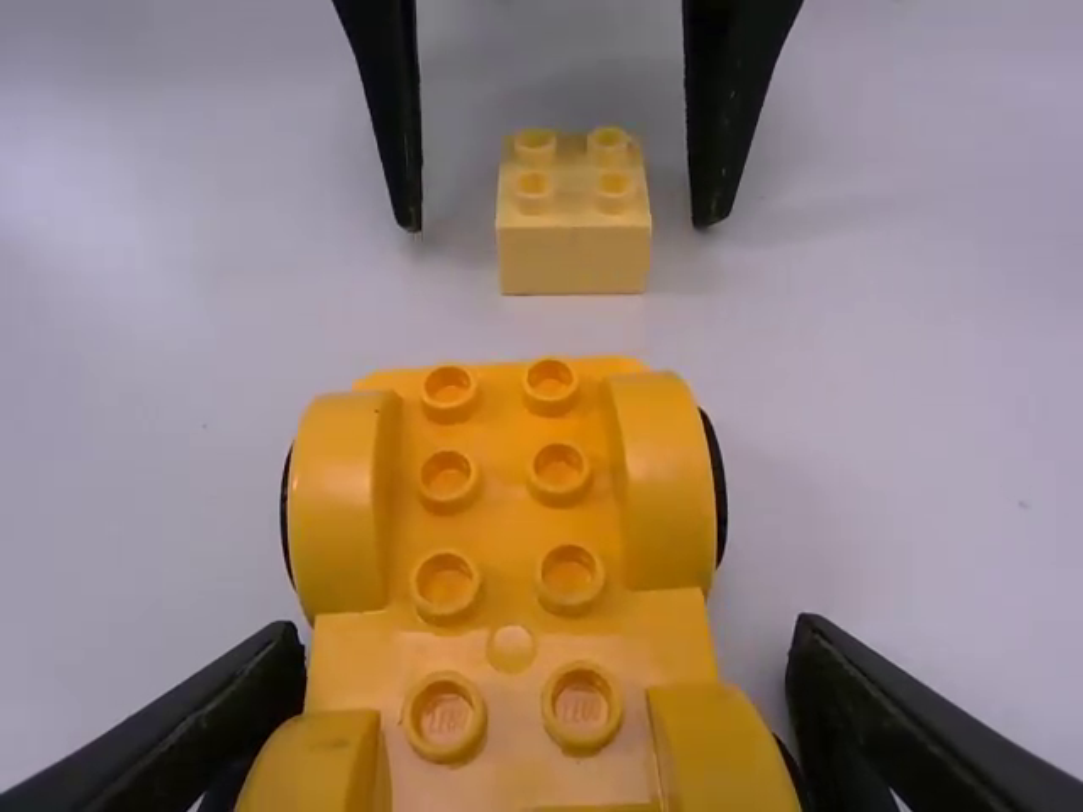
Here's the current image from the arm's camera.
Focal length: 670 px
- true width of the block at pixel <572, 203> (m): 0.031
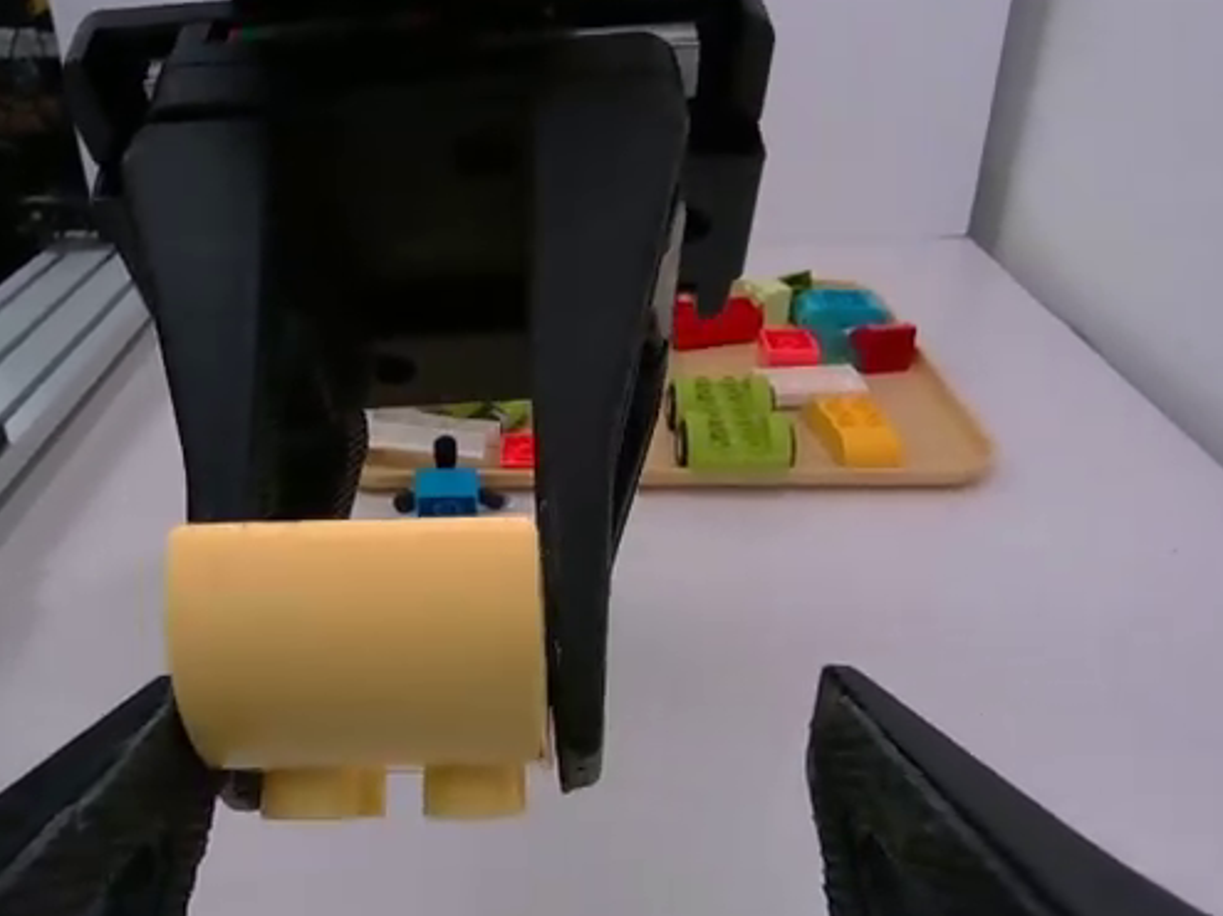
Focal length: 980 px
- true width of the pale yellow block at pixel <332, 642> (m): 0.021
